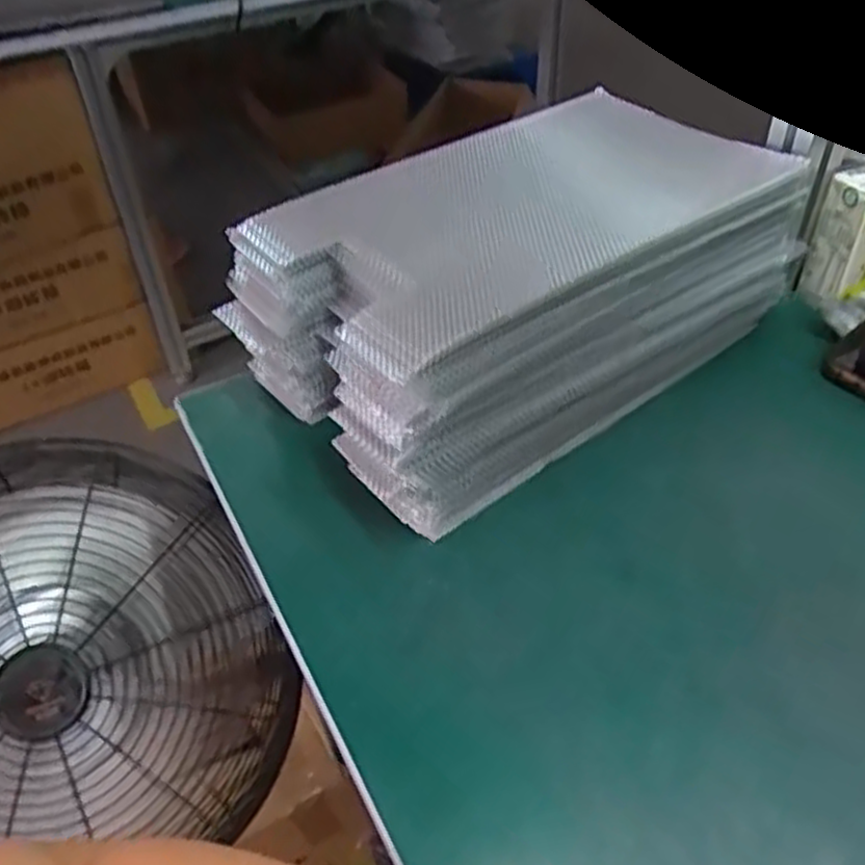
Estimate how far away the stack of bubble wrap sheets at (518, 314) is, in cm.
60.0
